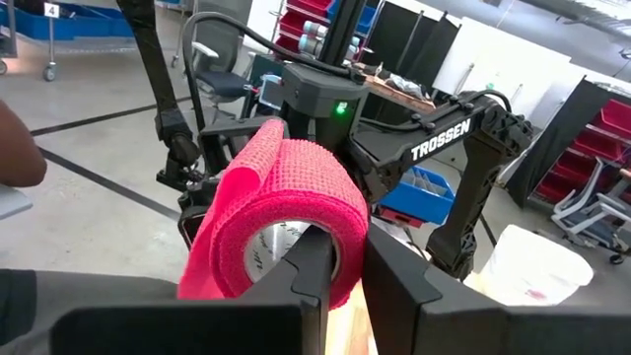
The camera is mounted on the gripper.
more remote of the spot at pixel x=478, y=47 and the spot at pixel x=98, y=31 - the spot at pixel x=478, y=47
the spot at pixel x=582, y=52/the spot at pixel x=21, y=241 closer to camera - the spot at pixel x=21, y=241
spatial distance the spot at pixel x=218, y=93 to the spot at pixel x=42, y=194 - 1.45 metres
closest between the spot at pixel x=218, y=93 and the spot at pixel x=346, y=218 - the spot at pixel x=346, y=218
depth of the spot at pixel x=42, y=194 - 1.70 metres
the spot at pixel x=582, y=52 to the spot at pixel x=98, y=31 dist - 5.71 metres
